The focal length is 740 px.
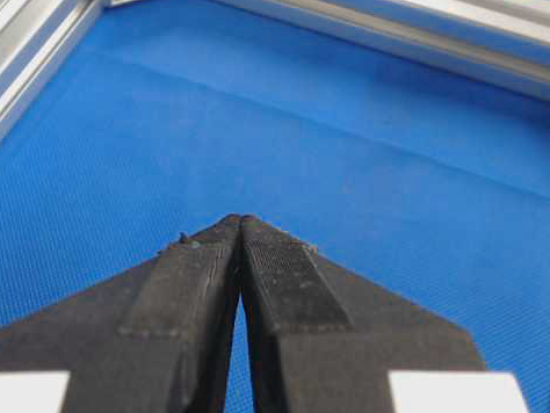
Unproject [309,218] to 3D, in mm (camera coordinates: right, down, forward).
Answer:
(12, 4, 267)

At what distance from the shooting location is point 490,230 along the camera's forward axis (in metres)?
0.273

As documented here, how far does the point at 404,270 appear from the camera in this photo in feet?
0.847

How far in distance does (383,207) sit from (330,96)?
0.058m

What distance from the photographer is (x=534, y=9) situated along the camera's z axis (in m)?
0.307

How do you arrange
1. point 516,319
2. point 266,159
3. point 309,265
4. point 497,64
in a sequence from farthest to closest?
1. point 497,64
2. point 266,159
3. point 516,319
4. point 309,265

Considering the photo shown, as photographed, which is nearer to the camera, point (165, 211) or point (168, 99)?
point (165, 211)

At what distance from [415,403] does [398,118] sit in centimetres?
24.2

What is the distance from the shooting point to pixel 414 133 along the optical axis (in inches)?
11.72

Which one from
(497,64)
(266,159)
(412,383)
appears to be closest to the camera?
(412,383)

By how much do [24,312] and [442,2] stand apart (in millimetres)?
204

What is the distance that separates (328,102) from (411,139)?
0.036 m

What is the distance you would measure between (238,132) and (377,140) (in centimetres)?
5.5

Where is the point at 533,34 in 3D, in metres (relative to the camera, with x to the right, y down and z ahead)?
(0.103, -0.069, 0.300)

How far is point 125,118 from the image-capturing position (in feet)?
0.939

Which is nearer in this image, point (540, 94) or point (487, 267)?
point (487, 267)

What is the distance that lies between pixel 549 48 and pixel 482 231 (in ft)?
0.274

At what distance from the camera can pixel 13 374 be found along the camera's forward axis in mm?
70

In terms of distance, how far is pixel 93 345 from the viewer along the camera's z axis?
0.076 m

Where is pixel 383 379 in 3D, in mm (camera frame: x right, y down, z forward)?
(10, 17, 72)

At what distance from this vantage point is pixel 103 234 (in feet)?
0.831

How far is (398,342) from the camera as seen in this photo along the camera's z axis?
77 millimetres

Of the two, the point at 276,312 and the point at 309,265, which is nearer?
the point at 276,312
